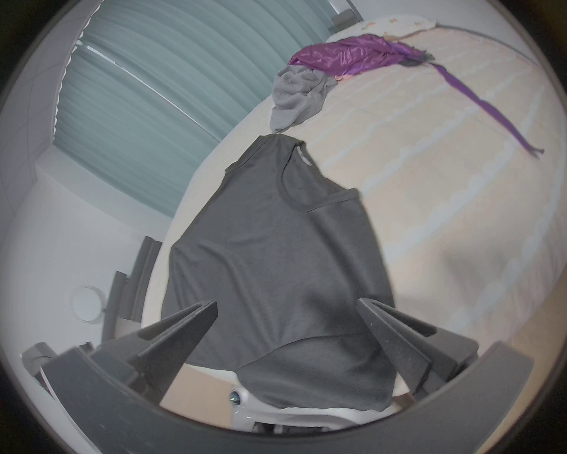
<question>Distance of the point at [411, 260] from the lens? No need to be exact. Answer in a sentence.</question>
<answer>The distance between the camera and the point at [411, 260] comes out to 101 millimetres.</answer>
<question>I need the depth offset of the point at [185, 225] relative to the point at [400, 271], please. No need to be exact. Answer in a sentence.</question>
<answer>Seen from the camera, the point at [185, 225] lies further off than the point at [400, 271] by about 477 millimetres.</answer>
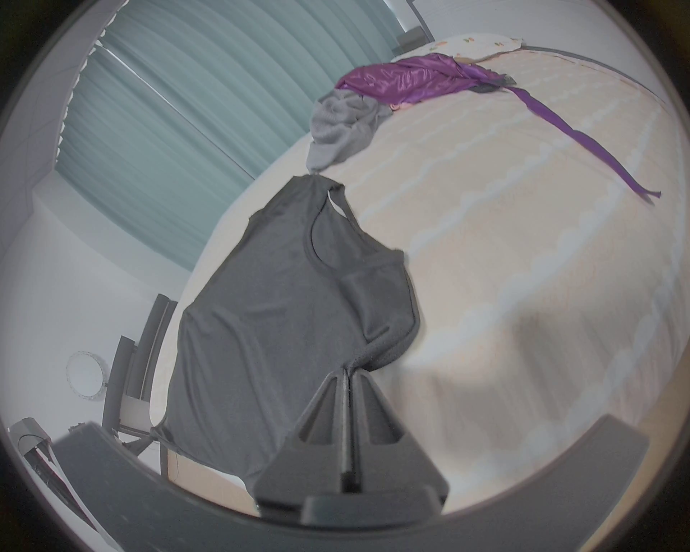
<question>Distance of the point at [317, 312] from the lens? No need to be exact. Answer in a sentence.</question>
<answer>The distance between the camera and the point at [317, 312] comes out to 168 millimetres.</answer>
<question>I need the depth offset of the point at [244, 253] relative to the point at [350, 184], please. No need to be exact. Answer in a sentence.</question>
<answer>Seen from the camera, the point at [244, 253] lies further off than the point at [350, 184] by about 117 millimetres.</answer>
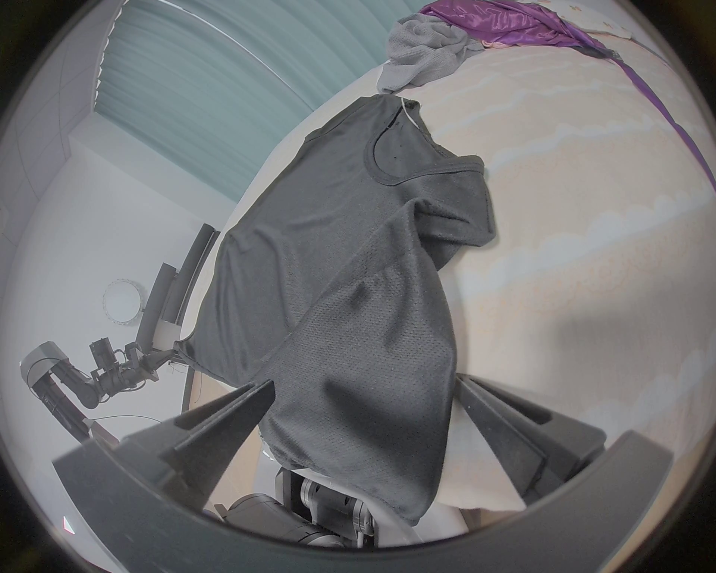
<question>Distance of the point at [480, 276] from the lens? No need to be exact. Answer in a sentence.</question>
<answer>The distance between the camera and the point at [480, 276] comes out to 85 millimetres.</answer>
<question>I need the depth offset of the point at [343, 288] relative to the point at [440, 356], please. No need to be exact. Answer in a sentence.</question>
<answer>Seen from the camera, the point at [343, 288] lies further off than the point at [440, 356] by about 32 millimetres.</answer>
